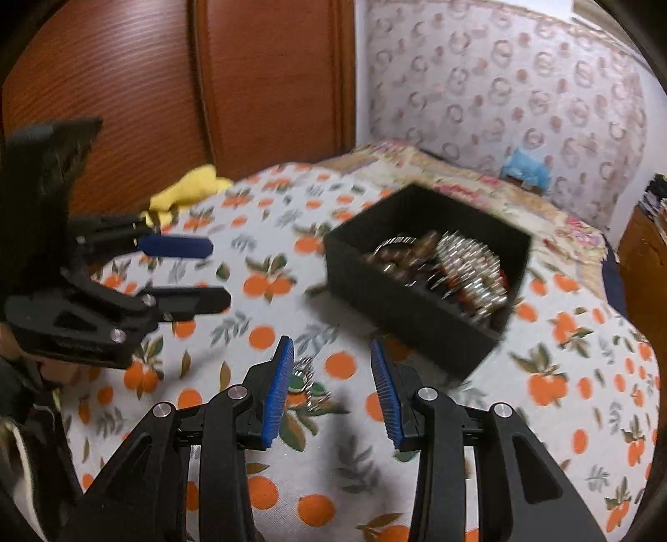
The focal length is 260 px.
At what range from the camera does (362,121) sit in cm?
197.5

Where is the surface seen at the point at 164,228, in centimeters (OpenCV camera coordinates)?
(-24.0, -7.6, 30.6)

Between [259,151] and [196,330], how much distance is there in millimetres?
932

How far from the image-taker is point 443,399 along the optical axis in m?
0.073

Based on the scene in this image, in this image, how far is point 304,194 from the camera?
33.3cm

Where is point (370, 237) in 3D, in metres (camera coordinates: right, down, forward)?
(0.032, -0.037, 0.213)

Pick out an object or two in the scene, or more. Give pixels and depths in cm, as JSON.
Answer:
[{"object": "box", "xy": [417, 299], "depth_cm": 13.6}]

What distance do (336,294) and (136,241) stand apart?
16.0 centimetres

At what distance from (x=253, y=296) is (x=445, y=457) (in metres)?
0.190

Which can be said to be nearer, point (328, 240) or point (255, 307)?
point (328, 240)

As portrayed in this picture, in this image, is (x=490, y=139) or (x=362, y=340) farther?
(x=490, y=139)

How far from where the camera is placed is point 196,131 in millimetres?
691

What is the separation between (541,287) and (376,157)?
3.710ft

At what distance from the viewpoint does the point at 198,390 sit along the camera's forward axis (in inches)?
5.96

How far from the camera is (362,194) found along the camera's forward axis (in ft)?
1.065

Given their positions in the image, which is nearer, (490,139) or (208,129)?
(208,129)

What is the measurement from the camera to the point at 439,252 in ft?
0.639

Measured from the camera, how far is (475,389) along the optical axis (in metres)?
0.143
